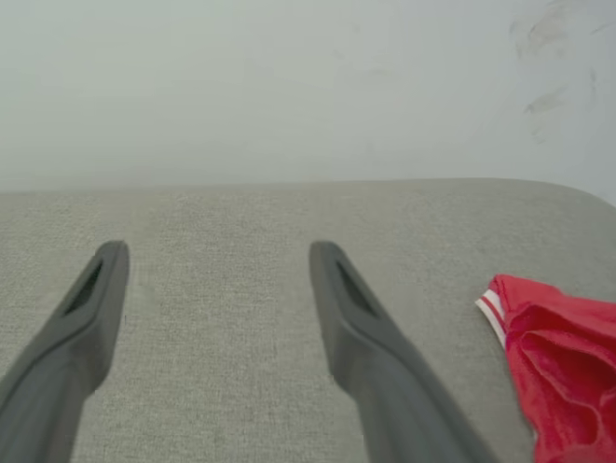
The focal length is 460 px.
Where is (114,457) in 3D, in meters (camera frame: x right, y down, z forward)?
(-0.093, 0.110, 0.207)

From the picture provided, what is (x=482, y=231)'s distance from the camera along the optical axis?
15.78 inches

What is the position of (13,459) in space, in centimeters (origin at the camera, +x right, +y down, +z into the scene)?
(-3.9, 3.1, 5.4)

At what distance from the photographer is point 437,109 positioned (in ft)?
2.066

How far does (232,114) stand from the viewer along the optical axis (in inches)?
23.68

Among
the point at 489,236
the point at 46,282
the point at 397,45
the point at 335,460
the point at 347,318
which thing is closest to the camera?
the point at 347,318

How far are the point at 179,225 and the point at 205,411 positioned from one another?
19.0cm

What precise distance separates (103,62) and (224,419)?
0.498m

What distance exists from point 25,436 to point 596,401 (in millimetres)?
244

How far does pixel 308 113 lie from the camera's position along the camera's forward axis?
0.613 meters

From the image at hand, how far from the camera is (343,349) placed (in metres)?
0.086

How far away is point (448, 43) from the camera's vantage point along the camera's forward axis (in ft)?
1.934

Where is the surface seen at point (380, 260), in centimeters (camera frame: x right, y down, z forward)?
(5.2, 2.1, 35.4)

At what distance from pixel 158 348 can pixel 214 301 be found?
52mm

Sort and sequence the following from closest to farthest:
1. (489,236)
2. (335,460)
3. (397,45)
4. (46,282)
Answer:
(335,460)
(46,282)
(489,236)
(397,45)

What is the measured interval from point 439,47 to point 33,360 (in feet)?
2.006

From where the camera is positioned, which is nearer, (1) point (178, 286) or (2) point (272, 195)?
(1) point (178, 286)

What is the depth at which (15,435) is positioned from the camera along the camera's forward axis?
0.184 feet

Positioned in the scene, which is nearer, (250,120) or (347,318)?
(347,318)

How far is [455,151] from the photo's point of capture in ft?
2.171

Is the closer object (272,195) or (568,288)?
(568,288)

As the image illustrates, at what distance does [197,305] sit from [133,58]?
0.399 meters

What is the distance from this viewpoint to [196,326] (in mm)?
280
